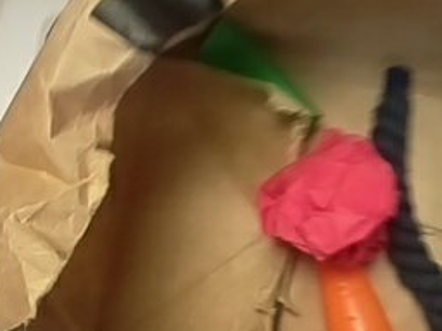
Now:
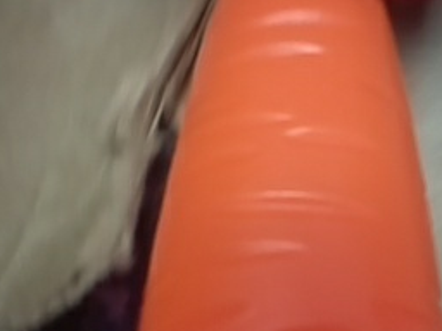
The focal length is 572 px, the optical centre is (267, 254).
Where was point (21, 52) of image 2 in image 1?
[224, 275]
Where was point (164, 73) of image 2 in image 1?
[276, 285]
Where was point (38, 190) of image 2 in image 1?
[233, 323]
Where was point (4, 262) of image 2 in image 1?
out of view
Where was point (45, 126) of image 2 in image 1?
[234, 301]
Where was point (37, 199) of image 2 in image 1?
[232, 326]
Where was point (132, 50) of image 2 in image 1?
[264, 275]
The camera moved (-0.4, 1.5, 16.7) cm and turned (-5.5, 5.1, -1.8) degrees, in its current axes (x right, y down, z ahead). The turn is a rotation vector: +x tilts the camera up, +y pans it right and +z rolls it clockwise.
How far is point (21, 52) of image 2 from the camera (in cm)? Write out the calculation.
Match in image 1: (224, 275)
Lens distortion: too large to triangulate
Depth by eye ≈ 8.8 cm
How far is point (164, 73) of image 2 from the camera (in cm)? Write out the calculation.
Match in image 1: (276, 285)
Lens distortion: small
Corrected for the turn = (276, 285) rotated by (5.5, -5.1, 1.8) degrees = (225, 229)
Shift in y = 229 − 73 = 156 px
Pixels from centre = 229 − 254 = -25 px
Depth = (focal length × move down − pixels from centre × move ahead) ÷ shift = (572 × 1.5 − (-25) × 16.7) ÷ 156 = (858 − (-417.5)) ÷ 156 = 1275.5 ÷ 156 = 8.2 cm
